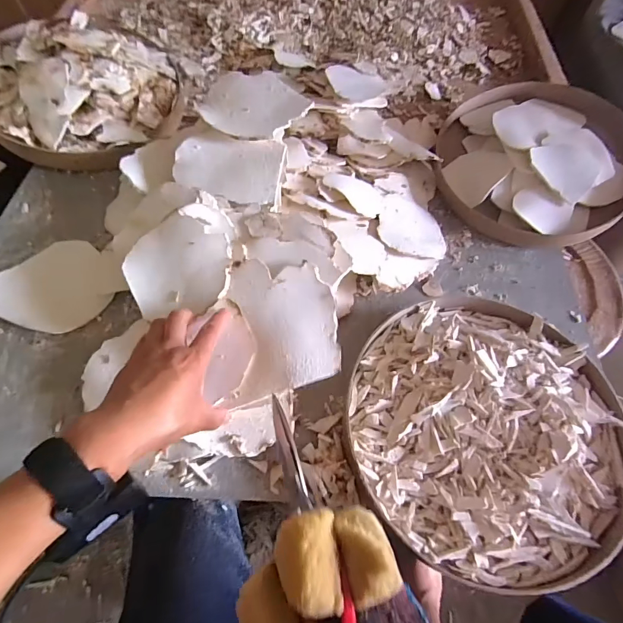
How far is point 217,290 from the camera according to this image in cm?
43.4

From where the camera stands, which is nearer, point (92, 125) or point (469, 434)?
point (469, 434)

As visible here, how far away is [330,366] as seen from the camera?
0.399 meters

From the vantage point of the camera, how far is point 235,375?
405 millimetres

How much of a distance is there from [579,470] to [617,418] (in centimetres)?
7.7

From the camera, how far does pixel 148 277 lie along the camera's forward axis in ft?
1.438

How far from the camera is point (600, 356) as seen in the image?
0.509m

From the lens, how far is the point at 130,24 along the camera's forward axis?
78.7 cm

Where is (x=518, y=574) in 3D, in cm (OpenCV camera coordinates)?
(19.1, 24.2, 35.8)

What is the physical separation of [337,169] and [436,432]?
41.8cm

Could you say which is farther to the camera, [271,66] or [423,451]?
[271,66]

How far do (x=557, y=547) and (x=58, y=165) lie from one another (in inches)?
30.89

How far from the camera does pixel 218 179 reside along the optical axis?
0.514 meters

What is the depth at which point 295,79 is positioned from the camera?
0.706 m

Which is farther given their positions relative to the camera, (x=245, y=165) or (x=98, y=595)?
(x=98, y=595)

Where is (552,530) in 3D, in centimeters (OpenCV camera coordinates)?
(22.9, 20.7, 36.6)

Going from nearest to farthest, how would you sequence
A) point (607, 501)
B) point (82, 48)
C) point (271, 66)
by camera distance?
point (607, 501) < point (82, 48) < point (271, 66)

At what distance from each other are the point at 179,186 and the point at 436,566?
486mm

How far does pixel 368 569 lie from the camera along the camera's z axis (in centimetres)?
25.6

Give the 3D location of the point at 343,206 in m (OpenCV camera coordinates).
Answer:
(0.044, -0.142, 0.530)

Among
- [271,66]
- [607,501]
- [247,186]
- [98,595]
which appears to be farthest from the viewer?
[98,595]

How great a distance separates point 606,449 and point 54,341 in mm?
635

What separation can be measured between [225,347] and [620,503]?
17.00 inches
